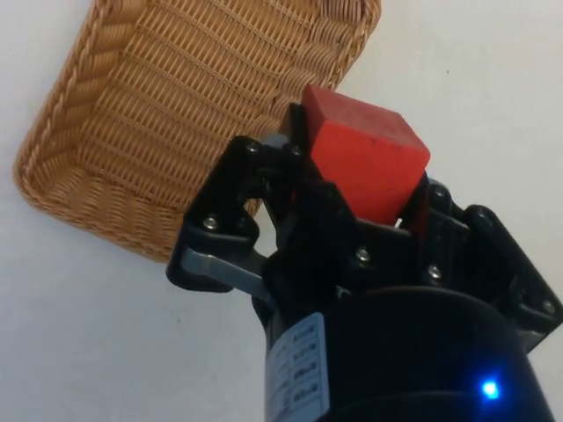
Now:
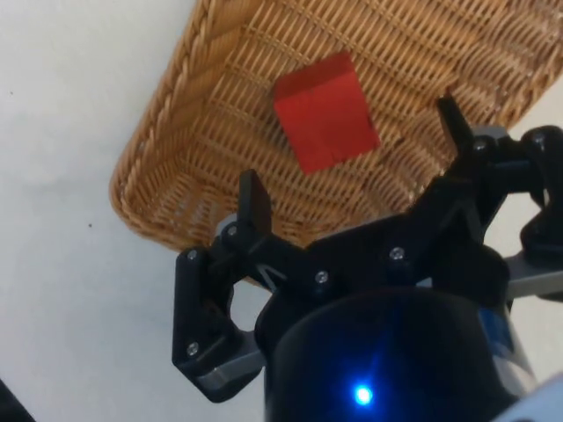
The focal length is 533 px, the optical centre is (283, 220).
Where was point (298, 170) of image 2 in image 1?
[170, 162]
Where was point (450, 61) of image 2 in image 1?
[274, 80]
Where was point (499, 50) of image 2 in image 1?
[303, 70]
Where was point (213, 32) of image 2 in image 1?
[95, 47]
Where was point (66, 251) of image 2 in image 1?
out of view
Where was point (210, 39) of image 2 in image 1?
[94, 53]
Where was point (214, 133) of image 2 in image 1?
[100, 132]
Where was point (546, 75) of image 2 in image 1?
[329, 82]
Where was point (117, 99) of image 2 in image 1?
[20, 108]
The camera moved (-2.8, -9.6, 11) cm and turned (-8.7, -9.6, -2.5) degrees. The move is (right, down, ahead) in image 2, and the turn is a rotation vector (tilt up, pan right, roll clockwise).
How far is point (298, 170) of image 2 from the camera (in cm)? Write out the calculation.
In image 1: (170, 162)
Lens distortion: small
Corrected for the turn = (170, 162) rotated by (8.7, 9.6, 2.5) degrees = (264, 77)
Disparity in y = 77 − 170 = -93 px
Pixels from centre = 77 − 220 = -143 px
Depth = (focal length × move down − pixels from centre × move ahead) ÷ disparity = (533 × (-9.6) − (-143) × 11) ÷ (-93) = (-5116.8 − (-1573)) ÷ (-93) = -3543.8 ÷ (-93) = 38.1 cm
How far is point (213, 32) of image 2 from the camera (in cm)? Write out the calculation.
In image 1: (95, 47)
Lens distortion: small
Corrected for the turn = (95, 47) rotated by (8.7, 9.6, 2.5) degrees = (192, -44)
Disparity in y = -44 − 32 = -76 px
Pixels from centre = -44 − 220 = -264 px
Depth = (focal length × move down − pixels from centre × move ahead) ÷ disparity = (533 × (-9.6) − (-264) × 11) ÷ (-76) = (-5116.8 − (-2904)) ÷ (-76) = -2212.8 ÷ (-76) = 29.1 cm
